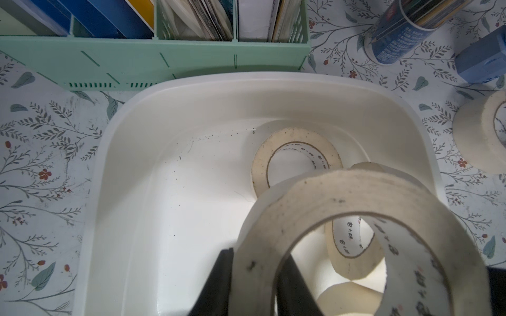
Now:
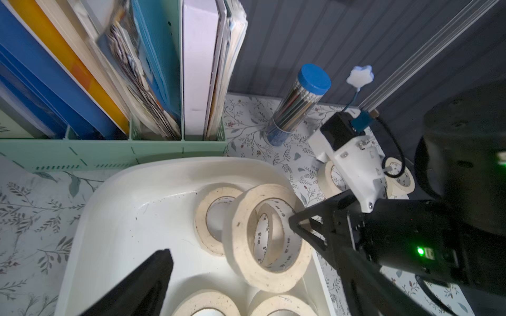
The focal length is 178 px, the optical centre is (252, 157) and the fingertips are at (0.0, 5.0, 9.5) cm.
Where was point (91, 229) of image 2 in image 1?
[115, 171]
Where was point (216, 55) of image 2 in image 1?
out of view
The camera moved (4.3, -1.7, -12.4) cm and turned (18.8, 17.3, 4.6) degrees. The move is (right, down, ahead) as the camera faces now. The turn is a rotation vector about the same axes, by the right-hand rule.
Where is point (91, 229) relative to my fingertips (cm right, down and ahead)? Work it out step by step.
Match in image 1: (115, 171)
Lens distortion: small
Without the rotation = (115, 171) rotated by (-18.8, -17.3, -4.6) degrees = (-25, 275)
Parallax in x = -25 - 91 = -116 px
Pixels from centre = -25 - 252 = -277 px
Depth = (focal length * move right - pixels from centre * move ahead) / parallax = (178 * 4.3 - (-277) * (-12.4)) / (-116) = (765.4 - 3434.8) / (-116) = -2669.4 / (-116) = 23.0 cm
Right of the camera ~ -20.9 cm
Down from the camera ~ 8.7 cm
Offset = (right, down, depth) - fingertips = (-20.9, 8.7, 23.0) - (0.0, 5.0, 9.5) = (-20.9, 3.7, 13.5) cm
Between the fingers? no
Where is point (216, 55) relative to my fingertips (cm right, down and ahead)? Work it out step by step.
Match in image 1: out of view, so can't triangulate
Estimated depth ~ 25.0 cm
Right of the camera ~ -5.1 cm
Down from the camera ~ -13.4 cm
Offset = (right, down, depth) - fingertips = (-5.1, -13.4, 25.0) - (0.0, 5.0, 9.5) = (-5.1, -18.4, 15.5) cm
Between the fingers? no
